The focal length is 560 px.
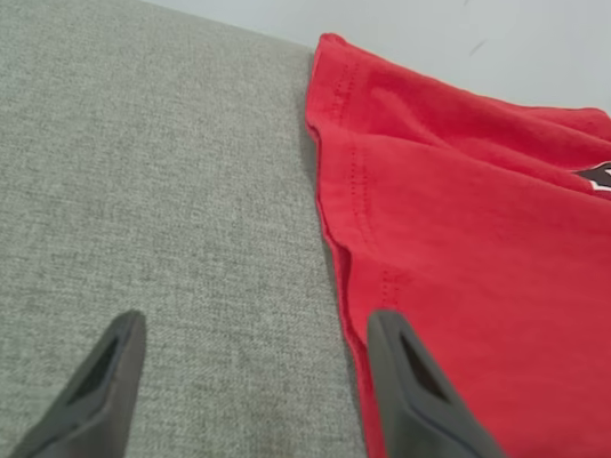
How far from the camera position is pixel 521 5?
571 mm

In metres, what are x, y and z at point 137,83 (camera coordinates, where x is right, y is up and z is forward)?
(-0.072, 0.061, 0.237)

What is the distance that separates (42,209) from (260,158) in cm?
8.7

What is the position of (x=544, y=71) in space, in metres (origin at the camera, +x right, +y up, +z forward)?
(0.243, 0.161, 0.616)

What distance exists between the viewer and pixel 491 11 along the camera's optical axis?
571mm

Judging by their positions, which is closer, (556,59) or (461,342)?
(461,342)

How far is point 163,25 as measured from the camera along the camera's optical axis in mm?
301

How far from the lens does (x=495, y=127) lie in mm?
294

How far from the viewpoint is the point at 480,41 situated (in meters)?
0.587

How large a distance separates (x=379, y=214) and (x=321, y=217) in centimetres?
2.4

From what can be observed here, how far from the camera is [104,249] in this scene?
0.515 ft

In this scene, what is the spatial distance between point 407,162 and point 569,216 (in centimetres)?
7.0

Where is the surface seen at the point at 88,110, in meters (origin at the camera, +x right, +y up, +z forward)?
(-0.082, 0.045, 0.208)

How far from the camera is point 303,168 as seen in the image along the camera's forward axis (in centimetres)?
22.4

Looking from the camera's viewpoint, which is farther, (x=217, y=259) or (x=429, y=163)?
(x=429, y=163)

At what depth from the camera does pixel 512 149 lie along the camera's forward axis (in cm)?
30.1

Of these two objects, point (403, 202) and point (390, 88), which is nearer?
point (403, 202)

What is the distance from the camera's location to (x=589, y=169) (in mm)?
310

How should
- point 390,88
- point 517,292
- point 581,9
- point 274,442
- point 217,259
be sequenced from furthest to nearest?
point 581,9, point 390,88, point 517,292, point 217,259, point 274,442

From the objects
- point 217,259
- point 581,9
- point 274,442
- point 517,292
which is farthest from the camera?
point 581,9

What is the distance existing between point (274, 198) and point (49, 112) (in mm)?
87

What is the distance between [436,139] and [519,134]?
5.7cm

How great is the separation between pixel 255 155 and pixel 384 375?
0.465ft
